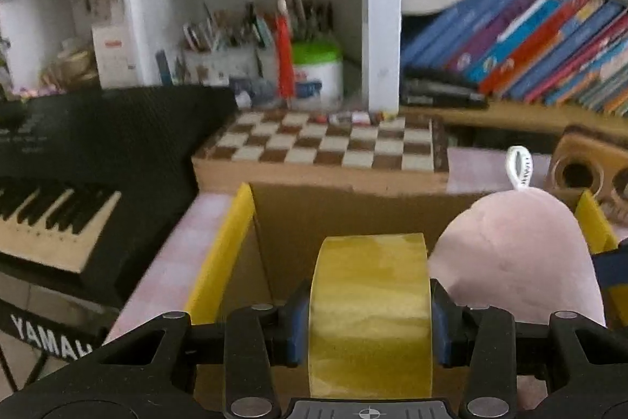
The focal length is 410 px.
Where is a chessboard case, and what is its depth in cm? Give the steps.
Pixel: (395, 156)
Edges: (197, 152), (447, 153)
Apparent span = √((447 − 197)² + (153 − 152)²) = 250 px
Actual span ≈ 28.7 cm
Distance = focal length × actual span / apparent span = 410 × 28.7 / 250 = 47.1 cm
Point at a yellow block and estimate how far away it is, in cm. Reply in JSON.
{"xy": [371, 336], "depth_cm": 11.4}
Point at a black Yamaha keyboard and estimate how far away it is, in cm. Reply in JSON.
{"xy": [67, 192], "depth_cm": 41.4}
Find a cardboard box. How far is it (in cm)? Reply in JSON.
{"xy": [263, 253], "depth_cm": 28.8}
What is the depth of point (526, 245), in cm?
15.3
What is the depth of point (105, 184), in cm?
41.4
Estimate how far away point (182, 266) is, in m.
0.35
